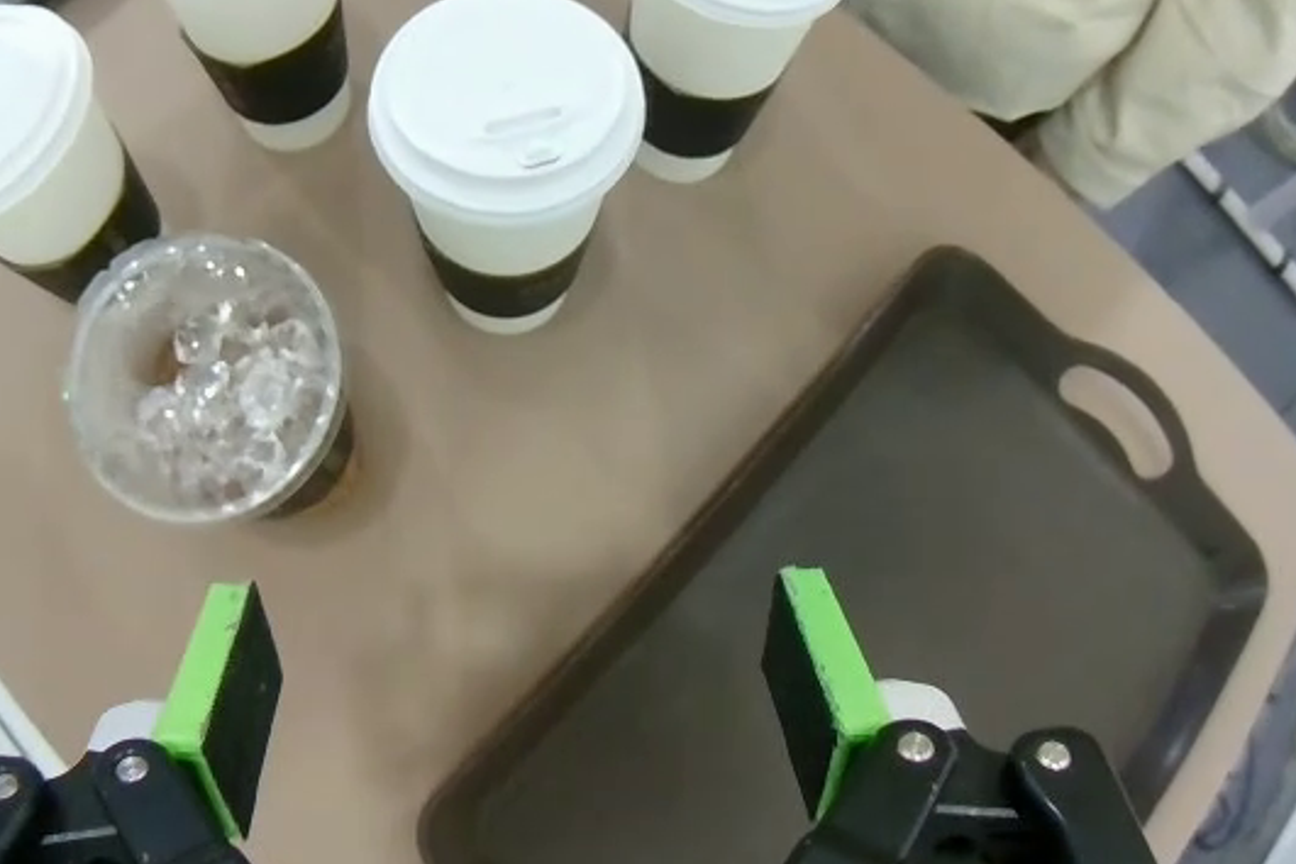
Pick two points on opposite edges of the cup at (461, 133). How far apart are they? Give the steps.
Real size ≈ 8.1 cm
Opposite edges: (372, 89), (600, 201)
Apparent size = sqrt((600 - 372)^2 + (201 - 89)^2) = 254 px
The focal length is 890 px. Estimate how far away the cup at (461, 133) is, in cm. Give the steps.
Depth = focal length * real size / apparent size = 890 * 8.1 / 254 = 28.4 cm
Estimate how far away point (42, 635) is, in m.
0.34
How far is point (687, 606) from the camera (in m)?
0.38
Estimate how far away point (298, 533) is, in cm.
37.3
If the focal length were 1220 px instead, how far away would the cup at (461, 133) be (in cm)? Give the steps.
Depth = focal length * real size / apparent size = 1220 * 8.1 / 254 = 38.9 cm
